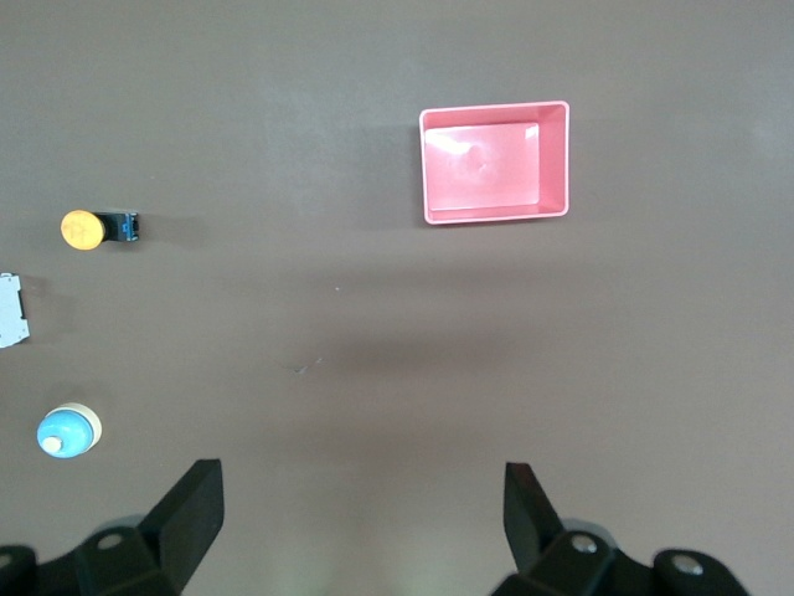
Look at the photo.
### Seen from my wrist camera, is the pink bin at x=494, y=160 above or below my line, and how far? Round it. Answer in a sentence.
In the end effector frame, the vertical misalignment between the approach axis and the pink bin at x=494, y=160 is 17 cm up.

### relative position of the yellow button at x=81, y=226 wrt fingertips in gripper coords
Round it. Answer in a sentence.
To bring the fingertips to the yellow button at x=81, y=226, the gripper must move 30 cm to the left, 10 cm up and 31 cm forward.

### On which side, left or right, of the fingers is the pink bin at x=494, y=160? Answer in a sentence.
For alignment with the pink bin at x=494, y=160, the direction of travel is right.

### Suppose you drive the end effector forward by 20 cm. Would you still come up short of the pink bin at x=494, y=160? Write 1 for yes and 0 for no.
1

